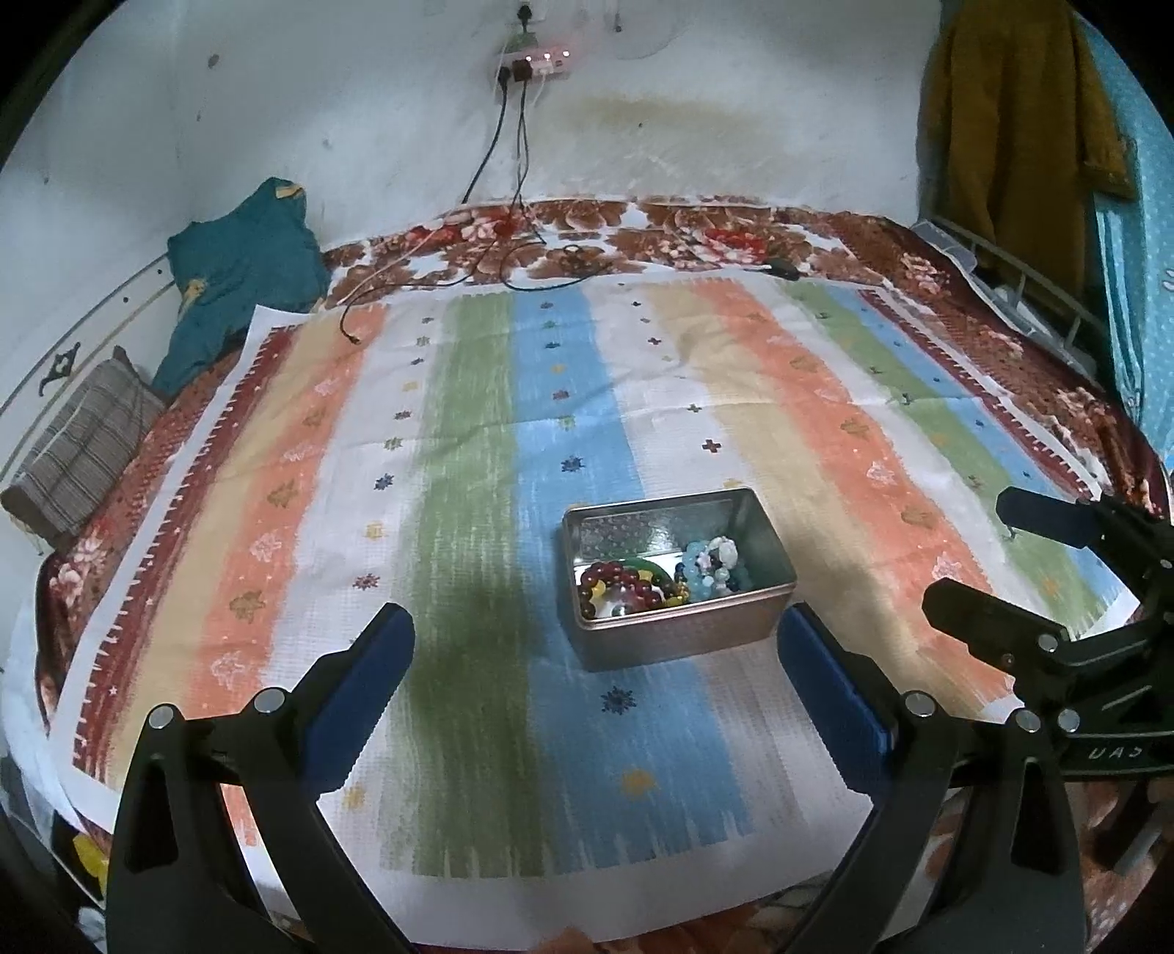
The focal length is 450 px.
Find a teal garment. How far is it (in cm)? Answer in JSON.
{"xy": [235, 272], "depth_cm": 63.6}
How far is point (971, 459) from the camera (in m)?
0.431
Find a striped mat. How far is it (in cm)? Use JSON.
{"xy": [478, 514], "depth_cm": 38.3}
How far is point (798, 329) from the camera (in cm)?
63.9
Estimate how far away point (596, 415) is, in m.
0.480
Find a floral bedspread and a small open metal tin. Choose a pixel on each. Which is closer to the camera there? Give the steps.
Floral bedspread: pixel (661, 228), depth ≈ 88.5 cm
Small open metal tin: pixel (764, 547), depth ≈ 30.6 cm
Compare the depths: 30.6 < 88.5
Closer to the camera: small open metal tin
